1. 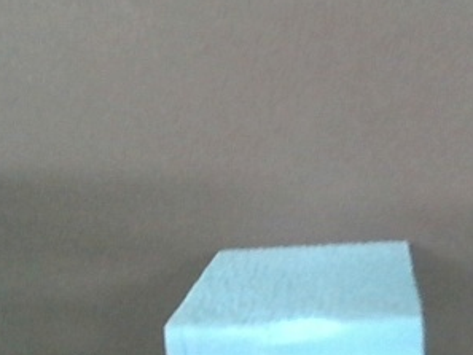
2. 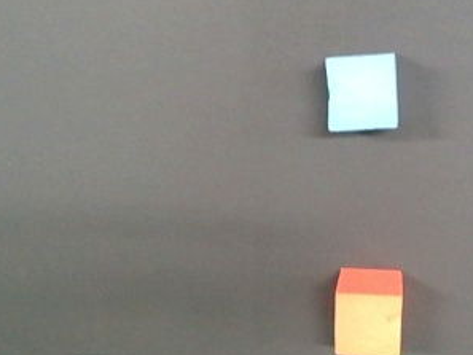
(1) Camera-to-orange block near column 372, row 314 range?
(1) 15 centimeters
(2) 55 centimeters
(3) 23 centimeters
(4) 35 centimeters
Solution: (2)
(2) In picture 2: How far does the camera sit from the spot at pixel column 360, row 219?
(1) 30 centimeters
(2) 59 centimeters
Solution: (2)
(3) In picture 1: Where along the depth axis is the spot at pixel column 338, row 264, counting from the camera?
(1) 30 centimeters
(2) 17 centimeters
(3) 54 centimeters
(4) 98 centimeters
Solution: (2)
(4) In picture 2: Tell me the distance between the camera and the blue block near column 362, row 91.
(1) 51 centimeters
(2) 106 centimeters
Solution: (1)
